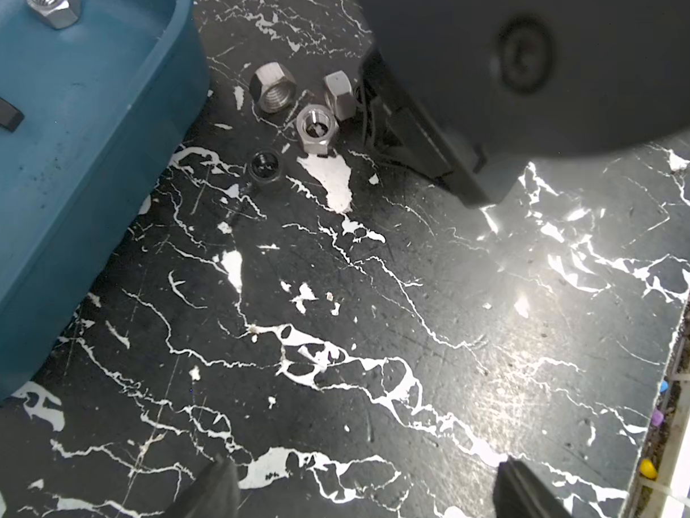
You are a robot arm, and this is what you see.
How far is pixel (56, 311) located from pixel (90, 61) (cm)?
14.5 centimetres.

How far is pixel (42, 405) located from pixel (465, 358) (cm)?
21.8 centimetres.

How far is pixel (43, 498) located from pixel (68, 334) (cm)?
7.3 centimetres.

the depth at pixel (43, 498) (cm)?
19.2 centimetres.

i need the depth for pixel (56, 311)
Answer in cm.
18.7 centimetres.

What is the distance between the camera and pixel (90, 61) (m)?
0.240 metres.

